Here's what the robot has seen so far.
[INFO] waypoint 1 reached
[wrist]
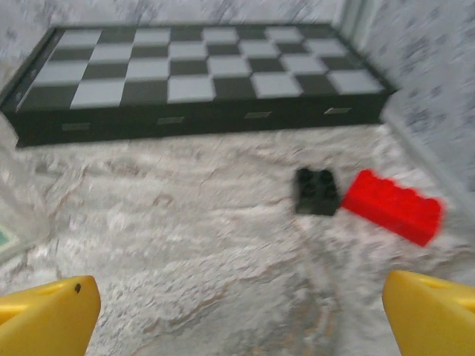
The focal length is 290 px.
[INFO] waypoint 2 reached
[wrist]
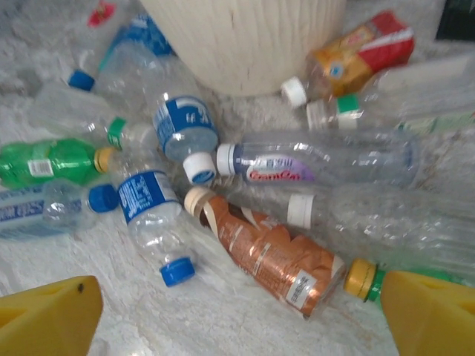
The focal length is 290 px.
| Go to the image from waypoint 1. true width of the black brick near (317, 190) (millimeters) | 34 |
